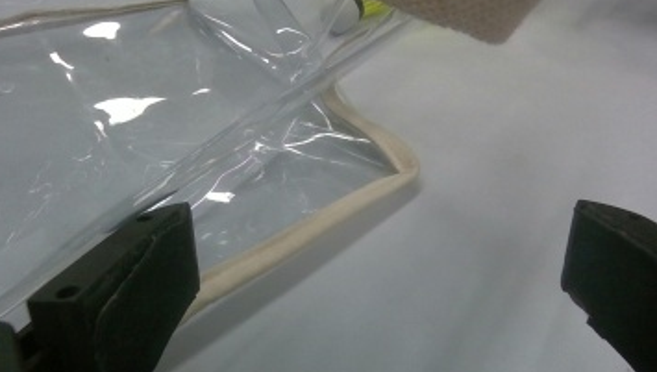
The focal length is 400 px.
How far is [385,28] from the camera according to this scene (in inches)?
11.89

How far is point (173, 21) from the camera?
281 millimetres

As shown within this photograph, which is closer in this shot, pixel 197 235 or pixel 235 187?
pixel 197 235

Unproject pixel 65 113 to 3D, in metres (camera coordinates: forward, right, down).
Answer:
(0.202, -0.130, -0.036)

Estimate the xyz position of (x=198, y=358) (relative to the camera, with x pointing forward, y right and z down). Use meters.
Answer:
(0.124, -0.040, 0.053)

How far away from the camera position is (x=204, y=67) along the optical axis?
0.244 metres

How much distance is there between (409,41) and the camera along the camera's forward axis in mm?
290

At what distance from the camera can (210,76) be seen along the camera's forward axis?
0.237 metres

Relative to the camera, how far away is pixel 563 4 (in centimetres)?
36.9

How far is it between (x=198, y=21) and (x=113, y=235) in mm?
249

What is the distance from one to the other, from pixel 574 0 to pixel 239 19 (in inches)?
12.51

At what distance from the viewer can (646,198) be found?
7.57 inches

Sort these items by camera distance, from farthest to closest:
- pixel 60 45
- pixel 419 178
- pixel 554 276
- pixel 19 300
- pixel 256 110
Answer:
pixel 60 45 > pixel 256 110 > pixel 419 178 > pixel 554 276 > pixel 19 300

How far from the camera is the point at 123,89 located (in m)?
0.220

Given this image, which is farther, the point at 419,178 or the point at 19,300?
the point at 419,178

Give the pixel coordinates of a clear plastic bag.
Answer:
(132, 110)

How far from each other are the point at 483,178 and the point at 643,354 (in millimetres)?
130

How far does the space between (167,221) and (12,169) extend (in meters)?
0.139
